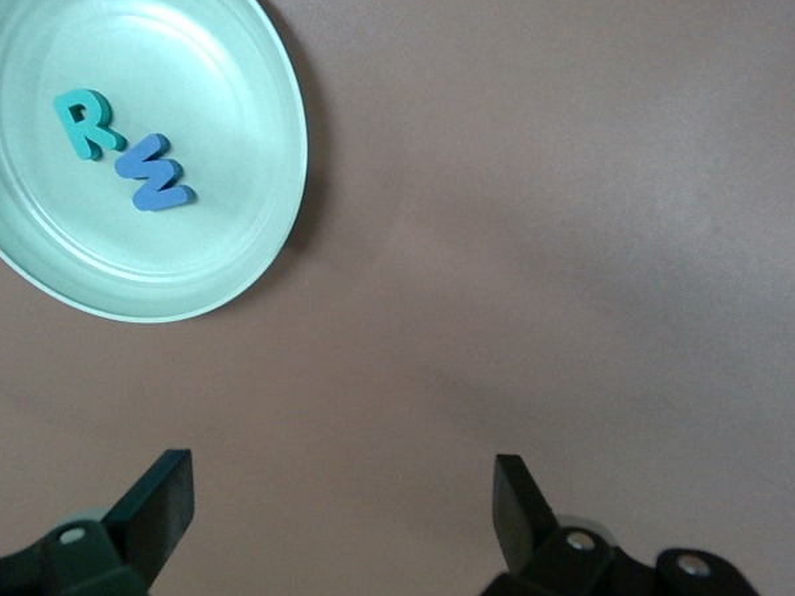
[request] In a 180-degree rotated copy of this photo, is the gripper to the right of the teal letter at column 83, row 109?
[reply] no
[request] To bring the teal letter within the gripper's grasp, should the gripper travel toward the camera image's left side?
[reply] yes
